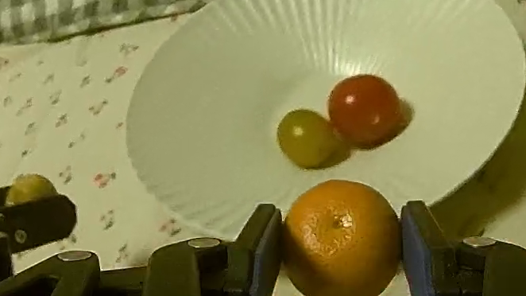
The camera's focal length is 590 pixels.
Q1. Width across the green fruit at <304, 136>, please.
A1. 28 mm

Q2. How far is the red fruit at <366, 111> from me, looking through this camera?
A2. 291 mm

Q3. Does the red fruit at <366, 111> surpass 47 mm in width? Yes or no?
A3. No

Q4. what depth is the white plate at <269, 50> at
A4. 360 mm

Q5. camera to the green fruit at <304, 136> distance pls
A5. 291 mm

